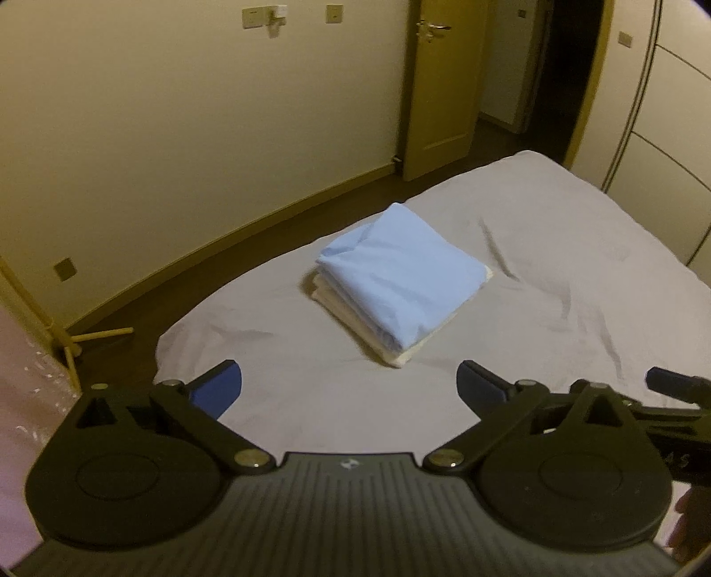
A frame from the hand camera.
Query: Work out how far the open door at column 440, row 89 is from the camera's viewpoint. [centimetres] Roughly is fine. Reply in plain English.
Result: That's 164 cm.
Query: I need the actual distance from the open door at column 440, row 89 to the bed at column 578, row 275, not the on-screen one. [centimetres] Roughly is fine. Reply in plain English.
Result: That's roughly 147 cm.
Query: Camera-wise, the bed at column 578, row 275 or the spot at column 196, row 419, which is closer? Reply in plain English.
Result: Closer: the spot at column 196, row 419
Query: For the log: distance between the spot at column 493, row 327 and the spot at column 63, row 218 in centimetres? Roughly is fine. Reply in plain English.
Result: Looks like 138 cm.
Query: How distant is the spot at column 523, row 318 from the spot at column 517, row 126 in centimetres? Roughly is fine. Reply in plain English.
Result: Roughly 290 cm in a straight line.
